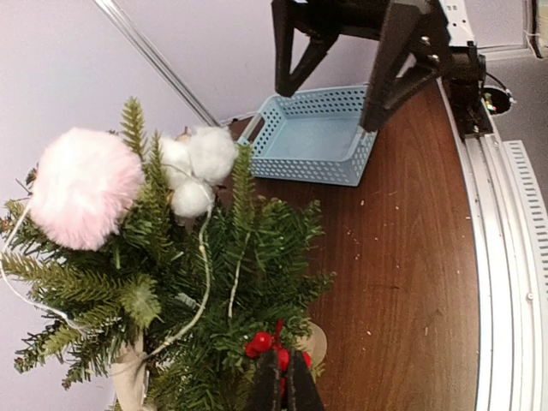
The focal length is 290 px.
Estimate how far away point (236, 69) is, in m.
0.772
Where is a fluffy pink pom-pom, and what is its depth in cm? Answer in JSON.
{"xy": [90, 177], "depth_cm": 9.8}
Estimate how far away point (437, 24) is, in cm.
11.5
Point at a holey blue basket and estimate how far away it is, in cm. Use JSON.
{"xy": [311, 140], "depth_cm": 64.1}
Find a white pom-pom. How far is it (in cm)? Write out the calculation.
Position in the image: (214, 151)
Endpoints: (213, 128), (213, 184)
Span in the image = 184 - 128 = 56 px
True span: about 4.0 cm
Depth = focal length * true span / span in the image = 290 * 4.0 / 56 = 20.7 cm
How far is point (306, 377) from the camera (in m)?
0.074
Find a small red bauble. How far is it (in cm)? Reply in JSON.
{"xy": [284, 355], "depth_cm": 8.7}
